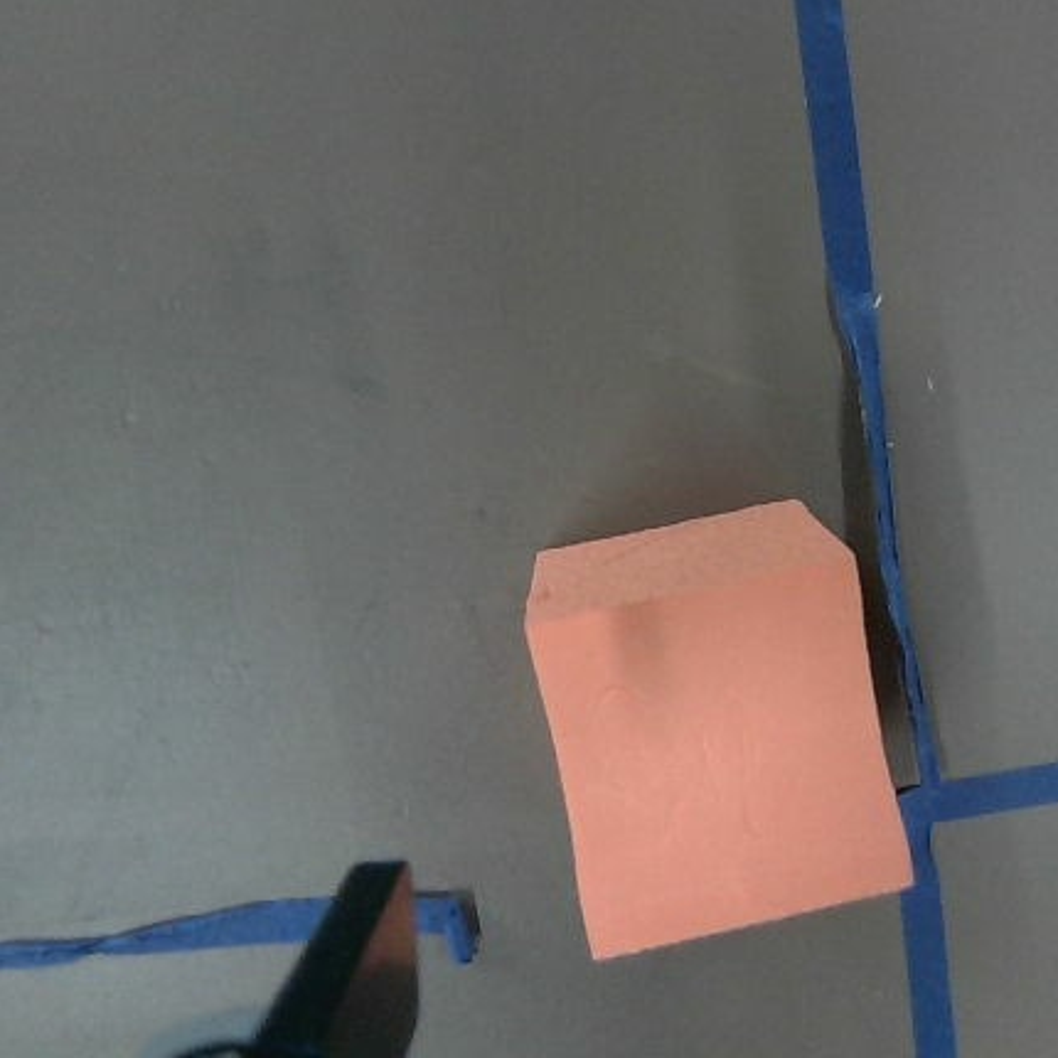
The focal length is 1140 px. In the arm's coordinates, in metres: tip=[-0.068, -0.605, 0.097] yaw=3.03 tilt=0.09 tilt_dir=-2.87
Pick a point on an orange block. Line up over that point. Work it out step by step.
Orange block: at (700, 650)
Where the gripper would land: (722, 791)
Offset right in the image ~ -0.004 m
Offset up in the image ~ 0.026 m
Image right, in the arm's axes = (cos(yaw), sin(yaw)) = (cos(3.03), sin(3.03)) = (-0.994, 0.111)
Image up, in the arm's axes = (-sin(yaw), cos(yaw)) = (-0.111, -0.994)
Move = offset right * image right + offset up * image up = -0.004 * (-0.994, 0.111) + 0.026 * (-0.111, -0.994) = (0.001, -0.026) m
Target = tip + move = (-0.068, -0.605) + (0.001, -0.026) = (-0.067, -0.631) m
Length of the move = sqrt(0.001**2 + (-0.026)**2) = 0.026 m
Lined up to begin with (within 0.02 m)? 0.026 >= 0.02, so no
